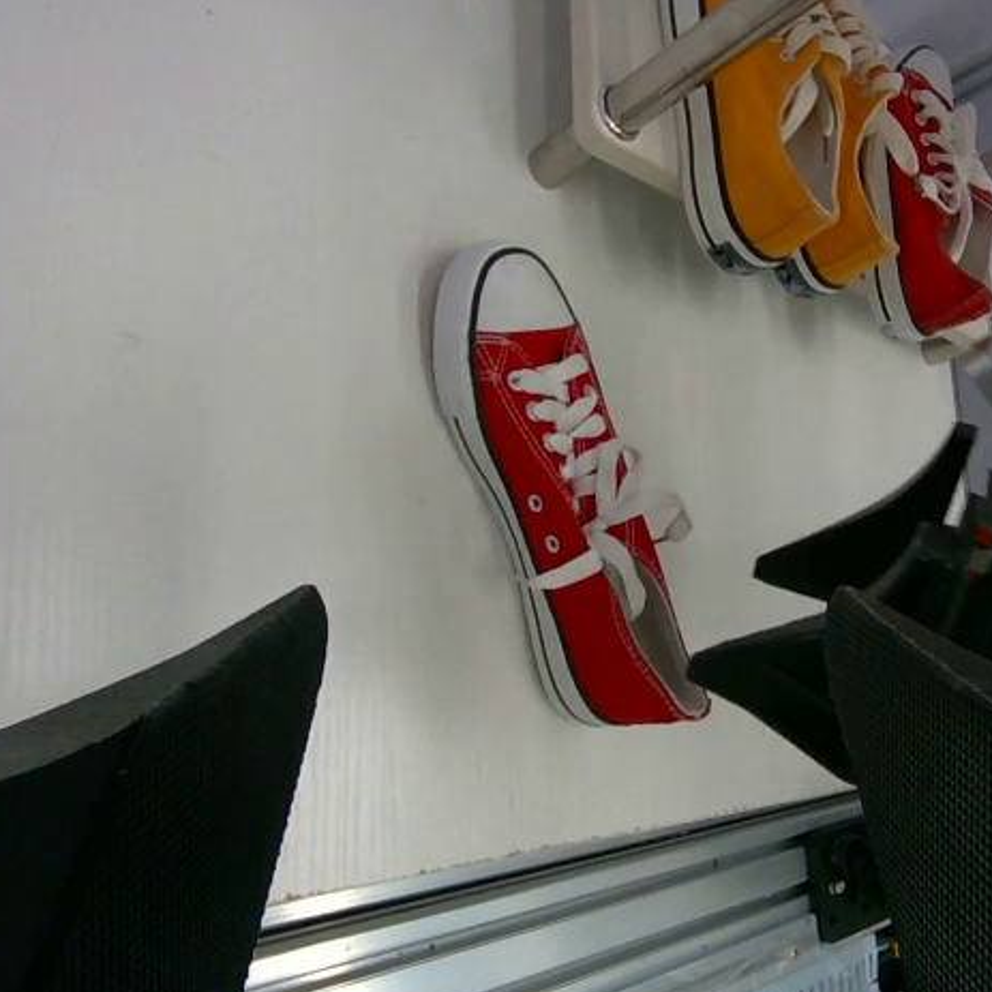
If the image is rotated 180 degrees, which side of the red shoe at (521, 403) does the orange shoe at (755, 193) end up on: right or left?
left
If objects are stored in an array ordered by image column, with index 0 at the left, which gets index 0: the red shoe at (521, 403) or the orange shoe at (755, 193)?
the red shoe
